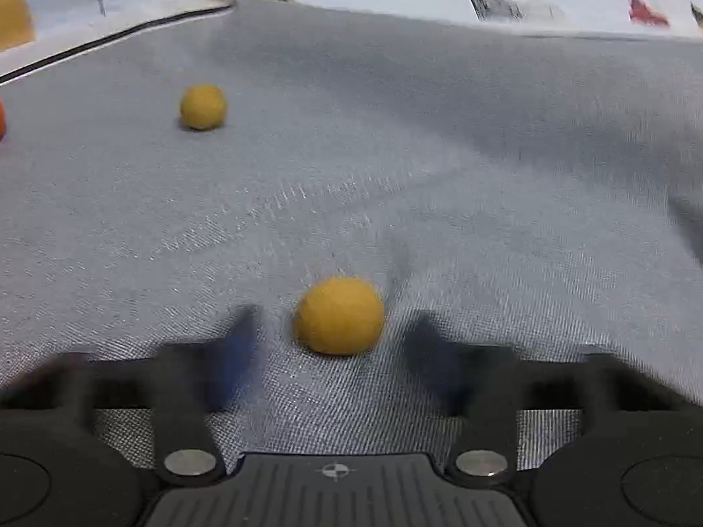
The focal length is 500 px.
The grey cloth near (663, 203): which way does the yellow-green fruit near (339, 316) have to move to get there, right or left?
right
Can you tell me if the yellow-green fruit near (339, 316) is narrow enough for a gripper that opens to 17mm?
no
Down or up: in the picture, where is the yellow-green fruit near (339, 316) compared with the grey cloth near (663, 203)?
down
